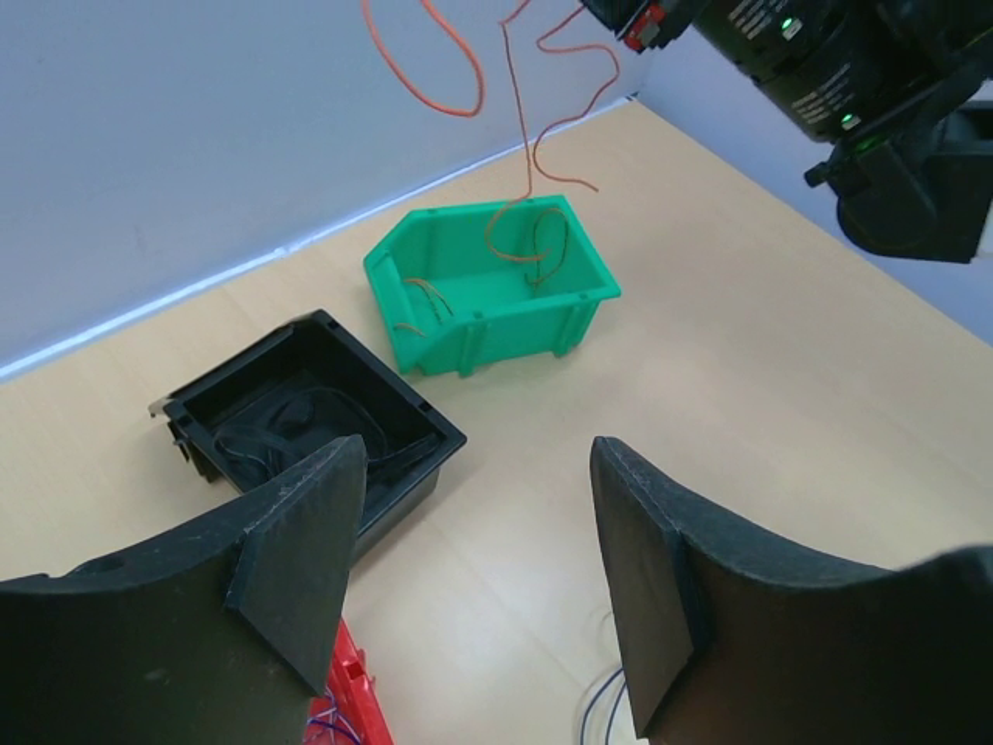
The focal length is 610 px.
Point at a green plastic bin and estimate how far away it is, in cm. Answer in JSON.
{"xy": [494, 309], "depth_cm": 44.9}
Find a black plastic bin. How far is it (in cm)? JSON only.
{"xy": [304, 387], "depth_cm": 46.5}
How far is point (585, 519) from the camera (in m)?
0.451
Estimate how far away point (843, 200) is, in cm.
30.2
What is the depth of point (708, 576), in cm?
6.6
